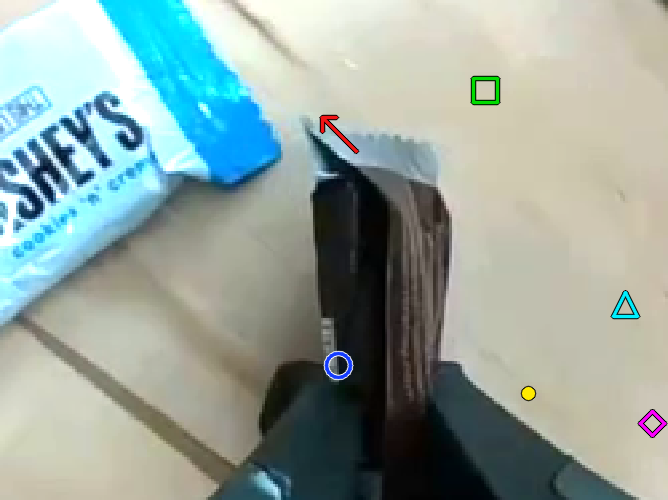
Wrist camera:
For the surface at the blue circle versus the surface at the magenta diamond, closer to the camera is the surface at the blue circle.
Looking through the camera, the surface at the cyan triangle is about 4.7 inches away.
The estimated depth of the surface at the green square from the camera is 4.7 inches.
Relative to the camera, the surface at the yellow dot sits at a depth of 4.5 inches.
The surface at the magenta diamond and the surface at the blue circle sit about 2.2 inches from each other.
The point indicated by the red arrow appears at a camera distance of 4.5 inches.
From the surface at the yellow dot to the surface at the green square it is 1.9 inches.
